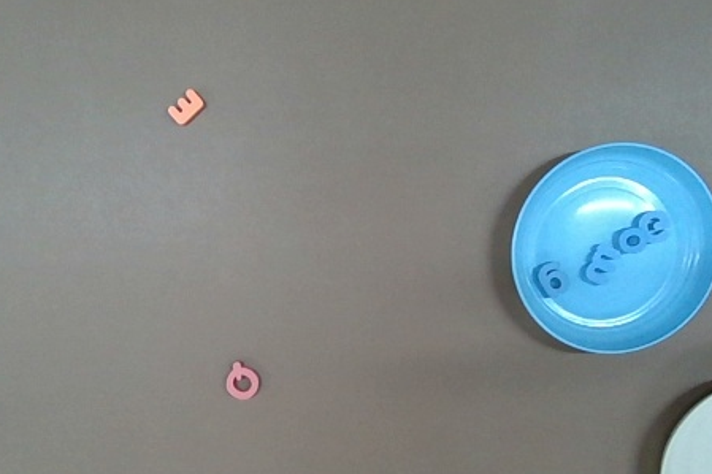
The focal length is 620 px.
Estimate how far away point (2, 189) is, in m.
0.601
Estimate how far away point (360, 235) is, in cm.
60.0
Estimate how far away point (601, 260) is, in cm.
58.8
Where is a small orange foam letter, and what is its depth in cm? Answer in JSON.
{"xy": [191, 105], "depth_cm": 58.6}
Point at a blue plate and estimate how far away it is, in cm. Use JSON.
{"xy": [617, 235], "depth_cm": 58.7}
